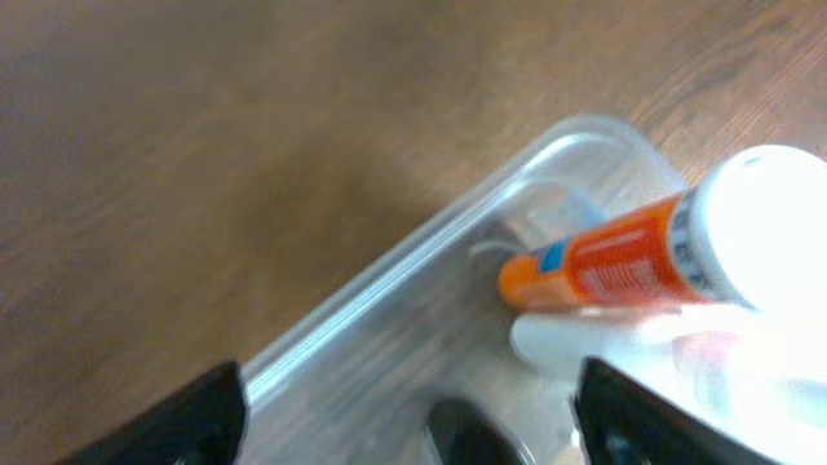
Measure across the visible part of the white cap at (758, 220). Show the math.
Physical span: about 3.3 cm
Edges: (758, 146), (758, 310)
Span in the image = 310 - 146 = 164 px
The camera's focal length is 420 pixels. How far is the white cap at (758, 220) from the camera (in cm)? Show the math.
Distance = focal length * physical span / span in the image = 420 * 3.3 / 164 = 8.5 cm
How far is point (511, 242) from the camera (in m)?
0.223
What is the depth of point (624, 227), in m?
0.114
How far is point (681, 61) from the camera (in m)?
0.249
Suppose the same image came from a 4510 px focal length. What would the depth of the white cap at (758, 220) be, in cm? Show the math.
Distance = focal length * physical span / span in the image = 4510 * 3.3 / 164 = 90.8 cm
